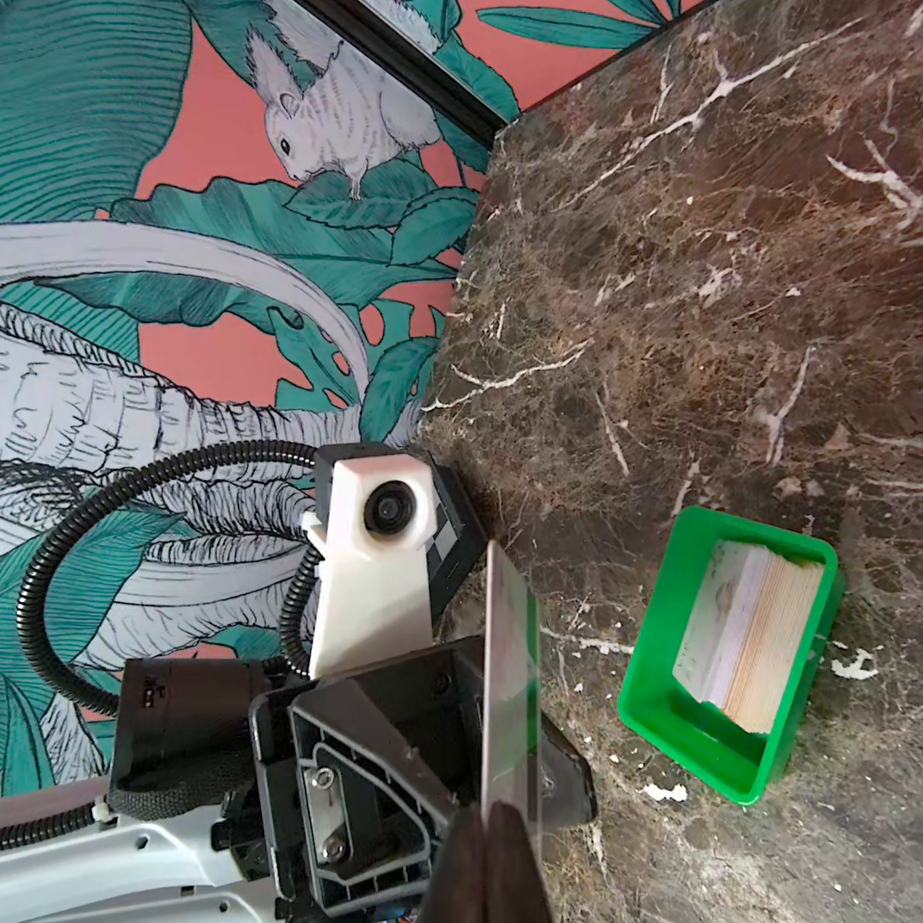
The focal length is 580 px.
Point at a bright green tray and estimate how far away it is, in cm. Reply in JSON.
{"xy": [729, 758], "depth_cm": 32.4}
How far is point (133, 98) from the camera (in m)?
0.580
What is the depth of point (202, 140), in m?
0.617
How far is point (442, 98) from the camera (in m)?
0.739
